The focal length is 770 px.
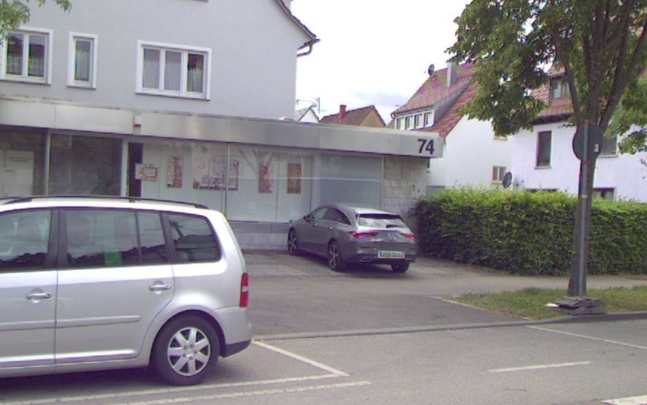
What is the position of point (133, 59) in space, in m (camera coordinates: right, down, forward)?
(-5.40, -3.89, 21.45)

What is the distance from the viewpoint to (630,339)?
10.4 metres

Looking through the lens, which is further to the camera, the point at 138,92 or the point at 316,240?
the point at 138,92

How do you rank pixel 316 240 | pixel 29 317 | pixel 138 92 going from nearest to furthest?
pixel 29 317 → pixel 316 240 → pixel 138 92

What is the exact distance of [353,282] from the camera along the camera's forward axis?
15.0m

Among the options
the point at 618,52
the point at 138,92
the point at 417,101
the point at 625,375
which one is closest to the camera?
the point at 625,375

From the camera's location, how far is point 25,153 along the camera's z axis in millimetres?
20194

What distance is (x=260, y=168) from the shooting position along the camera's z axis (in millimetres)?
21309

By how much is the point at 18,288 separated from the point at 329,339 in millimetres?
4419

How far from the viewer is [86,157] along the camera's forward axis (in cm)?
2092

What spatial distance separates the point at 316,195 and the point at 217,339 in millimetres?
14833

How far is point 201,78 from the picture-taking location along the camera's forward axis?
22427 mm

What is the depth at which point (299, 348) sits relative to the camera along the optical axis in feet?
27.9

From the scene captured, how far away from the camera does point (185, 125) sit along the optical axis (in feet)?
63.9

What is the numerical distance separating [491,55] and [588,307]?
4815mm

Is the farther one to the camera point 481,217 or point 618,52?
point 481,217

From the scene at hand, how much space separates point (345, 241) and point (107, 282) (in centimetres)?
1074

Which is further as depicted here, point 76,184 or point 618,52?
point 76,184

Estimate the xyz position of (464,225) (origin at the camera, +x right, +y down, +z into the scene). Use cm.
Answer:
(370, 58, 2074)

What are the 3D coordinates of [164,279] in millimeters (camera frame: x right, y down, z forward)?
(-1399, 648, 6617)

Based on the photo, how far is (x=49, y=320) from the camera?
6059 mm

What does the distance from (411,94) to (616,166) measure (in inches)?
886

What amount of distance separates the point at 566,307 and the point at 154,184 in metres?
11.4
